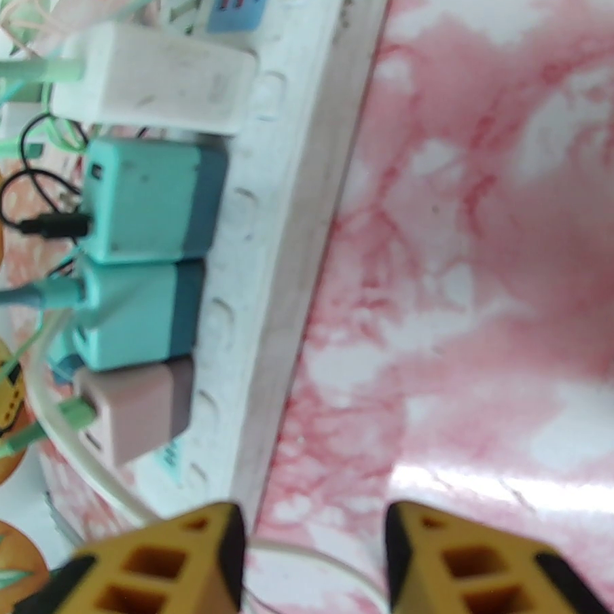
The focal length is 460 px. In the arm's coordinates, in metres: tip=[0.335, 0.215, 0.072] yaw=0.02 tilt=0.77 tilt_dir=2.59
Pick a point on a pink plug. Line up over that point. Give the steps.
Pink plug: at (135, 409)
Going straight down, the gripper lands at: (455, 432)
Gap right in the image ≈ -0.098 m
Gap up in the image ≈ 0.004 m
Image right, in the arm's axes = (cos(yaw), sin(yaw)) = (cos(0.02), sin(0.02)) = (1.000, 0.020)
Image up, in the arm's axes = (-sin(yaw), cos(yaw)) = (-0.020, 1.000)
Move = gap right × image right + gap up × image up = -0.098 × (1.000, 0.020) + 0.004 × (-0.020, 1.000) = (-0.098, 0.002) m
New position = tip + move = (0.335, 0.215) + (-0.098, 0.002) = (0.237, 0.217) m
Length of the move = √((-0.098)² + 0.002²) = 0.098 m
Already lined up (within 0.02 m)? 0.098 ≥ 0.02, so no
